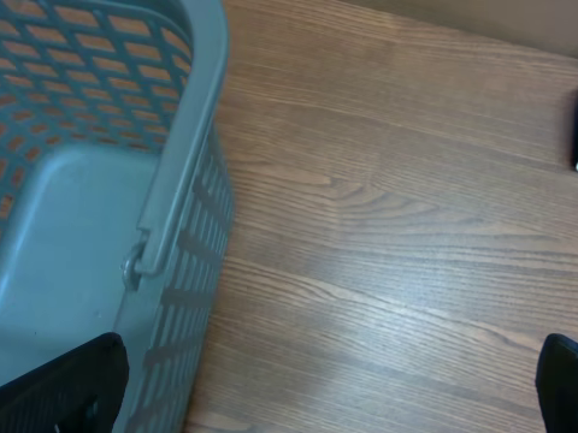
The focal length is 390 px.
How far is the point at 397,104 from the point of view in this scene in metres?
0.493

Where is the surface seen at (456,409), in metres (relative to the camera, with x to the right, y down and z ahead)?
(0.179, 0.206, 0.399)

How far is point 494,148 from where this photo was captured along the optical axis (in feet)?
1.536

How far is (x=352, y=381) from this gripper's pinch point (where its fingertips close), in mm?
356

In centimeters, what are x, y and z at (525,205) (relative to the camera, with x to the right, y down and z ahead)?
(28.7, -1.4, 44.7)

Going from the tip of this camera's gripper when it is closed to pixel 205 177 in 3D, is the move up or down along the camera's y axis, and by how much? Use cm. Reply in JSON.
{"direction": "up", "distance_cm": 6.2}

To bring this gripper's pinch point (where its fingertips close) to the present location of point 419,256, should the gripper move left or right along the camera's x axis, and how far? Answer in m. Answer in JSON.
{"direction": "right", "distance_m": 0.144}

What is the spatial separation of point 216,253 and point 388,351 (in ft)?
0.702

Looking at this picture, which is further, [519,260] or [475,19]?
[475,19]

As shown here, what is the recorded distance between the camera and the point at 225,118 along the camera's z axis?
19.86 inches

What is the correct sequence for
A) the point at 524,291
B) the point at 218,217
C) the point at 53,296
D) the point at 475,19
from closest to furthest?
the point at 218,217 → the point at 524,291 → the point at 53,296 → the point at 475,19

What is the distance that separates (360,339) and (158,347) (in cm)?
24.3

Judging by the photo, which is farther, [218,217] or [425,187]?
[425,187]

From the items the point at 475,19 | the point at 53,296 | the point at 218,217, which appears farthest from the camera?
the point at 475,19

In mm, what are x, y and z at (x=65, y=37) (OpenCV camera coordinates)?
(-157, -126, 290)

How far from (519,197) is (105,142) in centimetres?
49.8

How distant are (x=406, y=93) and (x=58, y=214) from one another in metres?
0.448

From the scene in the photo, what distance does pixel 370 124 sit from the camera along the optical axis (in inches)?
19.23

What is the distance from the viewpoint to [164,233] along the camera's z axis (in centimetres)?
17.7

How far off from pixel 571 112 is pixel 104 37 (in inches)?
20.84

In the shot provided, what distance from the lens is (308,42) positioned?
1.722 ft

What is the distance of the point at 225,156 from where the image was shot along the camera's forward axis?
19.33 inches

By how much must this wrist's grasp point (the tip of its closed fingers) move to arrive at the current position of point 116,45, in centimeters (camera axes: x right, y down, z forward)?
(-12.8, -15.4, 18.9)

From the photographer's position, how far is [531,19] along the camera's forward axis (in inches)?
18.38

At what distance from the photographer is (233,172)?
19.10 inches

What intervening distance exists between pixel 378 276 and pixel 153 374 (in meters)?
0.267
